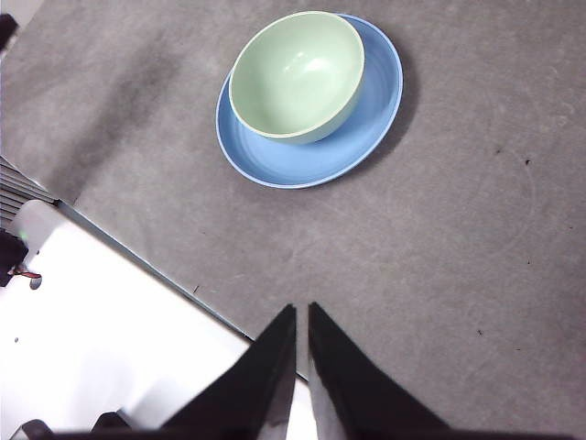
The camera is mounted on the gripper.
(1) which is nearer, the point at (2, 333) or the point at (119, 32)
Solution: the point at (2, 333)
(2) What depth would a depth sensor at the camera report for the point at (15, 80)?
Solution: ~25.8 in
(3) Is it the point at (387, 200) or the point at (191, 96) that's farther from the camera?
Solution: the point at (191, 96)
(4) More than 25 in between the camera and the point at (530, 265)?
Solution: nope
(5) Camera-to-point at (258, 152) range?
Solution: ~17.6 in
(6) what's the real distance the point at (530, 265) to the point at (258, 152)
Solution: ~11.0 in
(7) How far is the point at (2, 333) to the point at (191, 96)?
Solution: ~14.4 in
